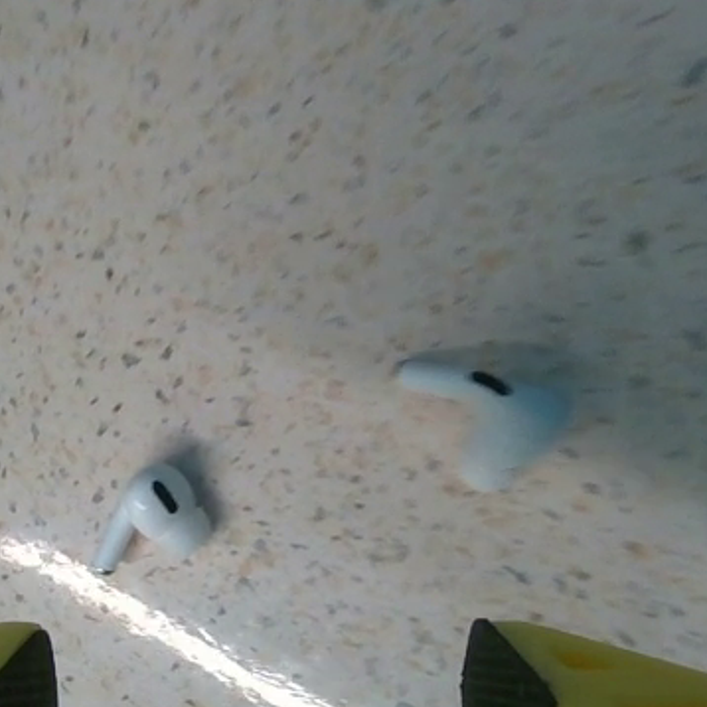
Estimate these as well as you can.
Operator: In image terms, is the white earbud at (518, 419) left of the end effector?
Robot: No.
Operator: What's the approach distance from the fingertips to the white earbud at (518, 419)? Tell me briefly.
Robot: 5.5 cm more.
